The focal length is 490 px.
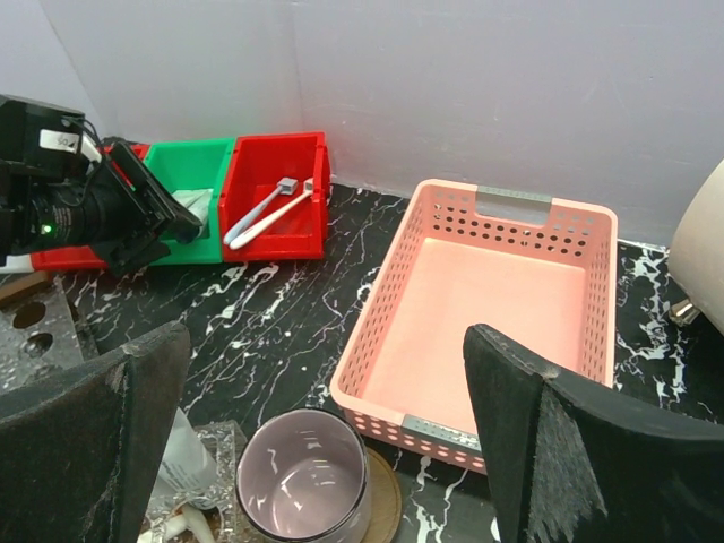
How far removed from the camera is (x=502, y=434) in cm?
11.4

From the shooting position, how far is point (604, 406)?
8.2 centimetres

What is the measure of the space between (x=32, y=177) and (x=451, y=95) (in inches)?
16.92

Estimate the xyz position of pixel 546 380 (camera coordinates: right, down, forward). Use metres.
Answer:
(0.036, 0.021, 0.095)

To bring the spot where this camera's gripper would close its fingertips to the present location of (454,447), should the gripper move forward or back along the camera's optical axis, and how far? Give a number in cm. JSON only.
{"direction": "forward", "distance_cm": 21.2}

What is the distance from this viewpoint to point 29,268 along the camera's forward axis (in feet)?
1.936

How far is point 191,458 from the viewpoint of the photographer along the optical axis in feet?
1.024

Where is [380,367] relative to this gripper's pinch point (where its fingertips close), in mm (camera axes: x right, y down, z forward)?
(30, 78, 348)

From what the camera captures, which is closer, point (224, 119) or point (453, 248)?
point (453, 248)

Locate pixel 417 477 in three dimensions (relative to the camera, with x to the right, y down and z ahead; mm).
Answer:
(48, 179, 423)

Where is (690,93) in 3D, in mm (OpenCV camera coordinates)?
(316, -172, 477)

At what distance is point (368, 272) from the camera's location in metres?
0.588

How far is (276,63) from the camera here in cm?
62.7

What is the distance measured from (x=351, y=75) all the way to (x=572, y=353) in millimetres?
405

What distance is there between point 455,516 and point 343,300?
25.3cm

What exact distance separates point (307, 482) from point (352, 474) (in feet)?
0.132

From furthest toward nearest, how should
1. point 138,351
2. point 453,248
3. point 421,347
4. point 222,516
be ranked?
point 453,248
point 421,347
point 222,516
point 138,351

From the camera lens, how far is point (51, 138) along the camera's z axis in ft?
1.183

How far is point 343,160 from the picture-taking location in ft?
2.260

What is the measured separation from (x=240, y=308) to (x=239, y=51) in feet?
1.107

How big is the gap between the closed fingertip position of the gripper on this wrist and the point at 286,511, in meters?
0.276

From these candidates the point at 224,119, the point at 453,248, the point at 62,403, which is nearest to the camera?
the point at 62,403

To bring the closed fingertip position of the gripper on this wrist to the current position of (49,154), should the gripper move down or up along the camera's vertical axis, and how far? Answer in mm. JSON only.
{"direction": "up", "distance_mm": 108}

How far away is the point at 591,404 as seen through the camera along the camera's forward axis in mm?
83

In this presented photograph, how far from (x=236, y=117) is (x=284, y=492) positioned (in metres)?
0.534

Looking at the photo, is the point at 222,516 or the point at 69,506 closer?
the point at 69,506

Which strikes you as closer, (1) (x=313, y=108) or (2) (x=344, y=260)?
(2) (x=344, y=260)
